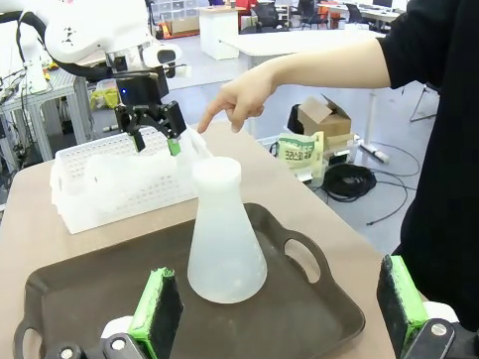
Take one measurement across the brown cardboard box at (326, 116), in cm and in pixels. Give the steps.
Real size ≈ 26.7 cm
Edges: (303, 127), (342, 109)
Size in pixels = √((342 − 303)² + (127 − 109)²) = 43 px
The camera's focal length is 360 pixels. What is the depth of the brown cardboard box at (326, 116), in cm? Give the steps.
Depth = focal length × real size ÷ size in pixels = 360 × 26.7 ÷ 43 = 223.5 cm
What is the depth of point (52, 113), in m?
2.48
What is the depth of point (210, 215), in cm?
36.7
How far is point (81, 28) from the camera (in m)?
0.45
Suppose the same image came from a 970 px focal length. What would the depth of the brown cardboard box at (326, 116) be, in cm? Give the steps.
Depth = focal length × real size ÷ size in pixels = 970 × 26.7 ÷ 43 = 602.3 cm
